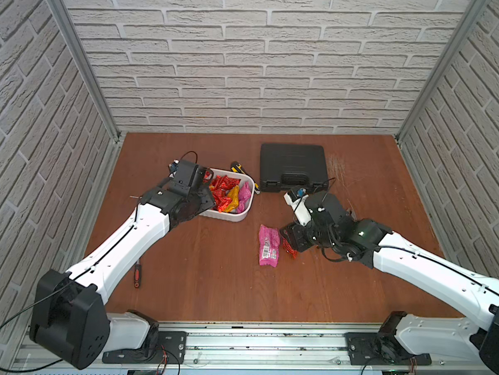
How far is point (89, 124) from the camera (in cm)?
108.2
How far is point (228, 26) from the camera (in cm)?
92.7
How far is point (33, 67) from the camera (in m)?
0.779
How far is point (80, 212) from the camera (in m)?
1.036
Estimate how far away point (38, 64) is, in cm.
79.9
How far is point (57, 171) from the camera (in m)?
0.888
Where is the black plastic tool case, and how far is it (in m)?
(283, 166), 1.076 m
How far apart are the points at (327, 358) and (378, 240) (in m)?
0.394
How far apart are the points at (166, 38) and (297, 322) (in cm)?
92.8
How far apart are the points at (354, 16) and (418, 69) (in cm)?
33.1
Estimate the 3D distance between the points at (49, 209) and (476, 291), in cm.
98.8
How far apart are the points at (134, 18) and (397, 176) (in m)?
1.039
